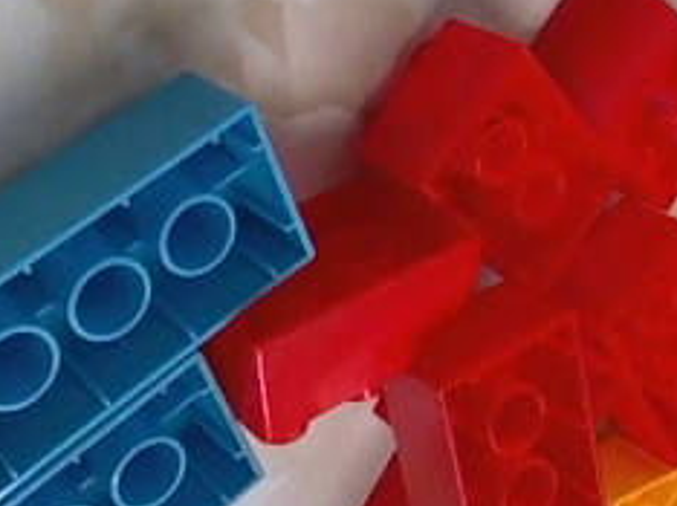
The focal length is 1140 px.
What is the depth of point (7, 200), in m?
0.165
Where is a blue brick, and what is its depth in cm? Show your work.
Position in the image: (33, 316)
Endpoints: (18, 181), (153, 379)
Apparent size = √((153 − 18)² + (379 − 181)²) = 240 px
Actual size ≈ 3.6 cm
Depth = focal length × actual size / apparent size = 1140 × 3.6 / 240 = 17.1 cm
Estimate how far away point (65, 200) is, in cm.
16.1
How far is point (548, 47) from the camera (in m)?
0.237
